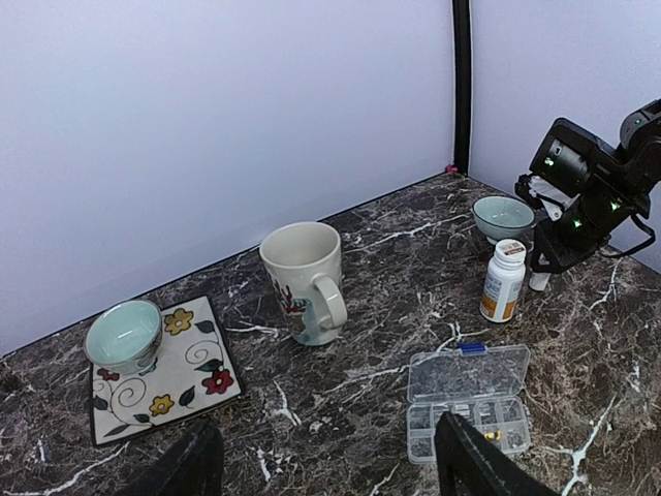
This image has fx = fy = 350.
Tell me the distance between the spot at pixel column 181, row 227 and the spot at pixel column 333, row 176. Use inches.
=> 12.5in
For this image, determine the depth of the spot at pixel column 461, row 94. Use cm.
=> 77.6cm
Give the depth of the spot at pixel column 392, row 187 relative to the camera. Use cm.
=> 81.0cm
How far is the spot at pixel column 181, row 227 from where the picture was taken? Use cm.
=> 59.7cm
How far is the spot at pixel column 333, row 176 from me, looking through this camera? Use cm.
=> 71.3cm
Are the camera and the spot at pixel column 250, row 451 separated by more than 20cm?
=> yep
